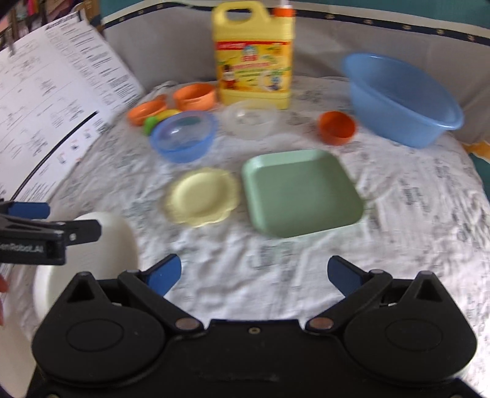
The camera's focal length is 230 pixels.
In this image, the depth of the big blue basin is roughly 44 centimeters.
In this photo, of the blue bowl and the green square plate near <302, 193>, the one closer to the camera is the green square plate.
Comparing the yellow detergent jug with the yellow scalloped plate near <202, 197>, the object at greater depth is the yellow detergent jug.
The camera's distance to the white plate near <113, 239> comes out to 25 centimeters.
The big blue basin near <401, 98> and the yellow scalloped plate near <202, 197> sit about 52 centimeters from each other.
